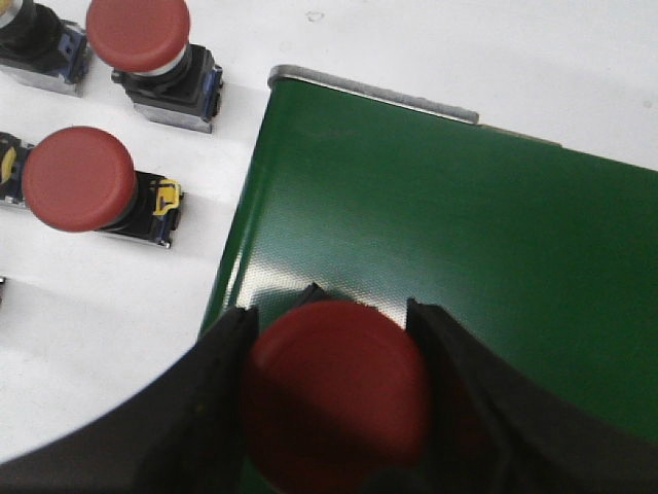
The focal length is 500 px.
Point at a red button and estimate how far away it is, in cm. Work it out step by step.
Position in the image: (336, 393)
Opposite edges: (240, 397), (429, 397)
Size in the image = 429 - 240 = 189 px
Actual size ≈ 3.8 cm
Depth = focal length × actual size / size in the image = 500 × 3.8 / 189 = 10.1 cm
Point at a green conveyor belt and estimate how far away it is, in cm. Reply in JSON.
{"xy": [441, 237], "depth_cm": 18.2}
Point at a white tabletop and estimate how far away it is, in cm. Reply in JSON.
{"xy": [94, 298], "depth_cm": 24.2}
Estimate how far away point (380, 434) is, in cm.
9.6
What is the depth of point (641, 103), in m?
0.267
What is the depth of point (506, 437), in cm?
7.4
